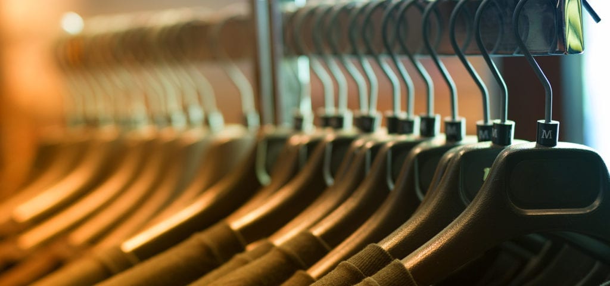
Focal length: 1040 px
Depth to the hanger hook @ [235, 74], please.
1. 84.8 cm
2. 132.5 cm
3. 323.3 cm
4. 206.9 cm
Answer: 1
